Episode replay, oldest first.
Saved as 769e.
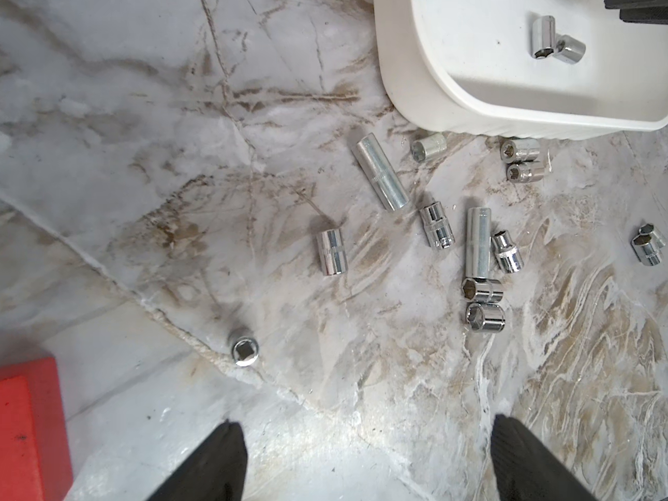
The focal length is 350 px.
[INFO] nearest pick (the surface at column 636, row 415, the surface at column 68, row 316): surface at column 68, row 316
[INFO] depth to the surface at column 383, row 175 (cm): 21.4
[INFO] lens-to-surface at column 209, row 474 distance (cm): 8.1
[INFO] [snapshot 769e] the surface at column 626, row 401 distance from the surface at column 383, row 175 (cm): 31.2
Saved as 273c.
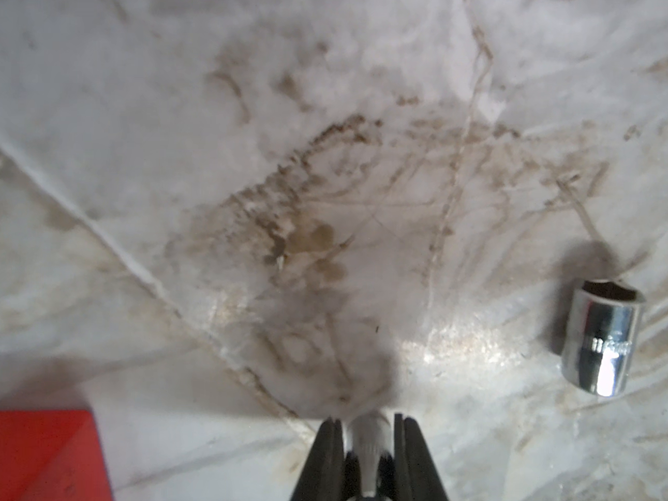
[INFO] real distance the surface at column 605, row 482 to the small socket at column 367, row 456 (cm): 9.6
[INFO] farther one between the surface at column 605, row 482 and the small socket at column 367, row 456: surface at column 605, row 482
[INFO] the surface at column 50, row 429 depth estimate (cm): 9.9
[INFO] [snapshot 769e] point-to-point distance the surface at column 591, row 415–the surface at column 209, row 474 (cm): 33.8
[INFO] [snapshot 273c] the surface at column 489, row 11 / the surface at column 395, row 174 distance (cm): 3.8
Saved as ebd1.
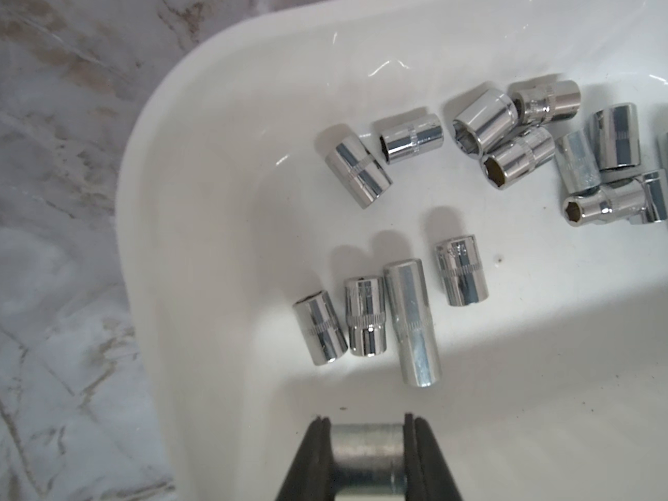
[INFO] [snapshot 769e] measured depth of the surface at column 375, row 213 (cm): 22.8
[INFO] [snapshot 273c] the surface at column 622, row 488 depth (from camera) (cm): 11.2
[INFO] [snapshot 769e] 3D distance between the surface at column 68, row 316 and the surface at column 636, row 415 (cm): 44.7
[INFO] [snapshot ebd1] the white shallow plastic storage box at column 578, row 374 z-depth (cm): 15.0
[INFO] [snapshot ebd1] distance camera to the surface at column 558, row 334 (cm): 15.0
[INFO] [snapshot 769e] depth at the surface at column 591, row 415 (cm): 28.7
